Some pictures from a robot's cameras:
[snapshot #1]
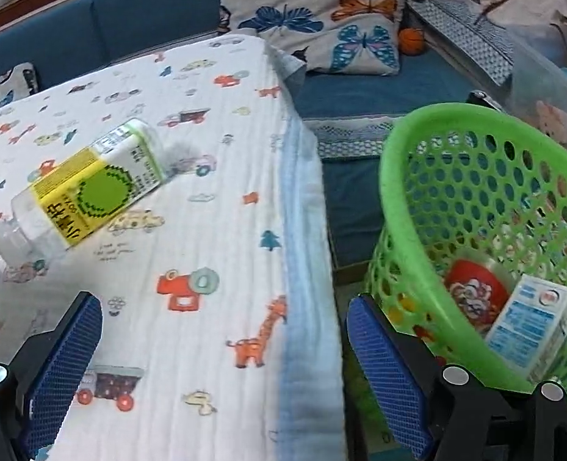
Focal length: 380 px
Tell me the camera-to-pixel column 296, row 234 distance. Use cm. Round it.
It's roughly 26 centimeters from the lens.

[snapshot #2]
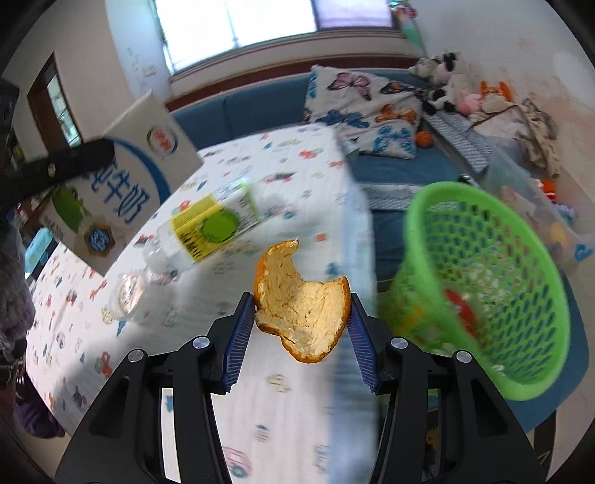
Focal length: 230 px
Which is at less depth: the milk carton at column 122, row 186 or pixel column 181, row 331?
The milk carton at column 122, row 186 is in front.

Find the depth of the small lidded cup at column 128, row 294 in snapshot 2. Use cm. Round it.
21 centimeters from the camera.

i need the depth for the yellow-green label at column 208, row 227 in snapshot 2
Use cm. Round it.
Maybe 24 centimeters.

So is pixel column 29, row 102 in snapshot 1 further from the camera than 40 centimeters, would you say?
Yes

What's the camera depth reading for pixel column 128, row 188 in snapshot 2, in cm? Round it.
That's 11 centimeters.

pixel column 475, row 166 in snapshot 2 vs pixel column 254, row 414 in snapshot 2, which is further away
Pixel column 475, row 166 in snapshot 2 is the more distant one.

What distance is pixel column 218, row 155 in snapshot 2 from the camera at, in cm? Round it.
Approximately 48 centimeters.

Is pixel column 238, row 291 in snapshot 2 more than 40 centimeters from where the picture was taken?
No

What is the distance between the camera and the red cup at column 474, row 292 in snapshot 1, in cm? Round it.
Approximately 33 centimeters.

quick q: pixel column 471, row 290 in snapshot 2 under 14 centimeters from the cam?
No

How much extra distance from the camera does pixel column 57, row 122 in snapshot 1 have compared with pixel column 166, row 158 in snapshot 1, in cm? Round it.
I'd say 9 centimeters.

